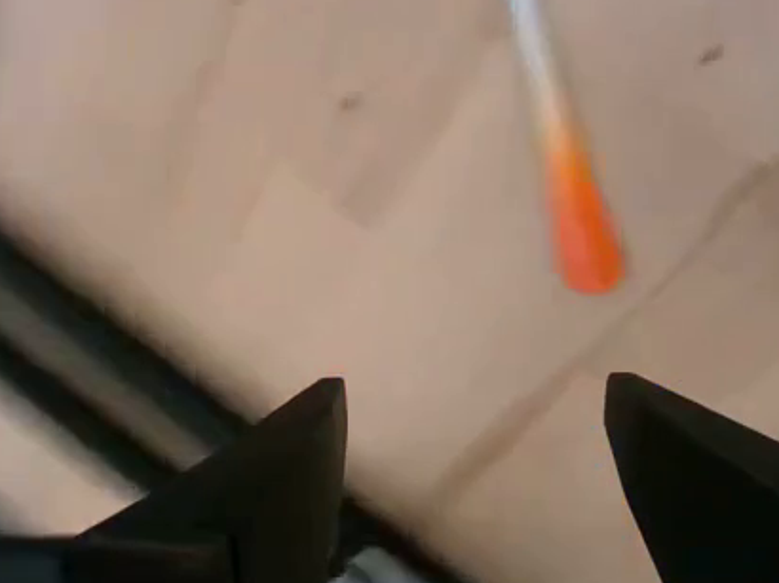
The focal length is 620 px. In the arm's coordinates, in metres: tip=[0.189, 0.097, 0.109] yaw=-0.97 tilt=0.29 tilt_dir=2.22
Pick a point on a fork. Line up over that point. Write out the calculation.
Fork: pixel (555, 166)
Spot straight below the gripper: (544, 218)
Offset right in the picture ~ 0.003 m
Offset up in the picture ~ 0.020 m
Picture right, in the arm's axes = (cos(yaw), sin(yaw)) = (cos(-0.97), sin(-0.97)) = (0.565, -0.825)
Picture up, in the arm's axes = (-sin(yaw), cos(yaw)) = (0.825, 0.565)
Move = offset right * picture right + offset up * picture up = 0.003 * (0.565, -0.825) + 0.020 * (0.825, 0.565) = (0.018, 0.009) m
New position = tip + move = (0.189, 0.097) + (0.018, 0.009) = (0.207, 0.106) m
Distance to move = sqrt(0.018**2 + 0.009**2) = 0.02012 m
Lined up already (within 0.02 m)? 0.02012 >= 0.02, so no
